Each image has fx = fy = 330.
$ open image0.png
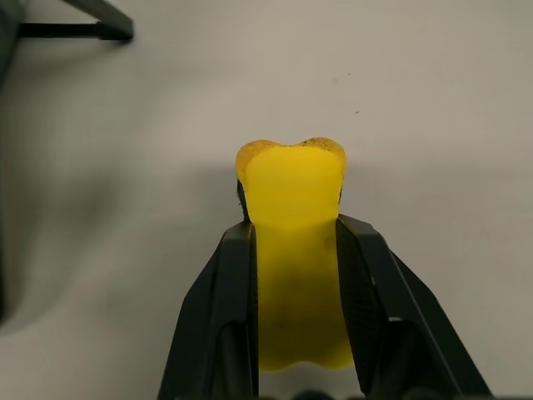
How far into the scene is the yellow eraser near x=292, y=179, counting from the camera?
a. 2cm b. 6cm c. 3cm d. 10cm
d.
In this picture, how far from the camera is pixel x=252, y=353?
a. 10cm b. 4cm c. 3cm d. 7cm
d.
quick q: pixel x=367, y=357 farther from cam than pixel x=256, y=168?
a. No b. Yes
a.
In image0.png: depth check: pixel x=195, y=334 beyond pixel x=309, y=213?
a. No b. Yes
a.
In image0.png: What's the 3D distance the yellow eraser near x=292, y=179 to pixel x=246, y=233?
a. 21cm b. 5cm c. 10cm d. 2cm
d.
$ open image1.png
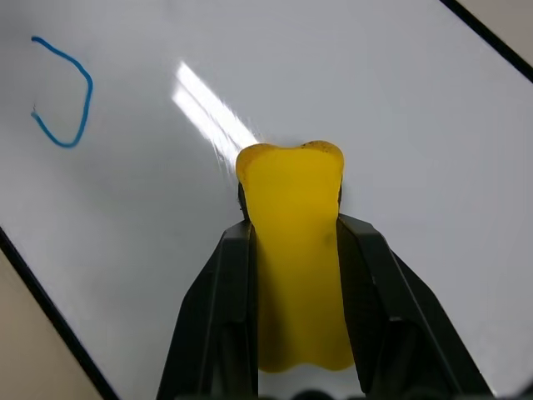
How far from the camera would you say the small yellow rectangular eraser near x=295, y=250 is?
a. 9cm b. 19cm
a.
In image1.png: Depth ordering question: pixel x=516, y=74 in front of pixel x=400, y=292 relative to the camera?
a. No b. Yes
a.
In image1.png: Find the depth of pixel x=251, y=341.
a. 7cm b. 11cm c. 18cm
a.
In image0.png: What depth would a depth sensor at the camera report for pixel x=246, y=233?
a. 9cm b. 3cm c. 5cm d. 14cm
a.
